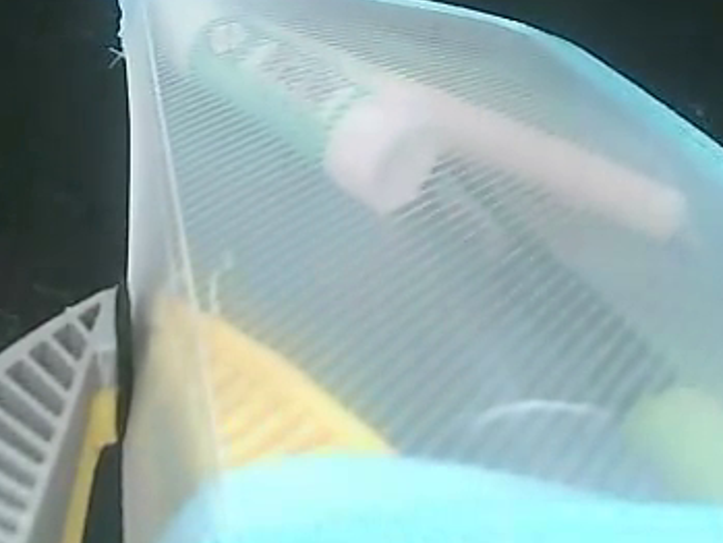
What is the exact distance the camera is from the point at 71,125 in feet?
0.829

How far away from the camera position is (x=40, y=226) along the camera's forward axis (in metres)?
0.252

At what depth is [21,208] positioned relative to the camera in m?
0.251

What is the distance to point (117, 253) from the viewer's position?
10.13 inches

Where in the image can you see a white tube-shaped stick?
(415,119)

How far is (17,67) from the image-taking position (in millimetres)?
249
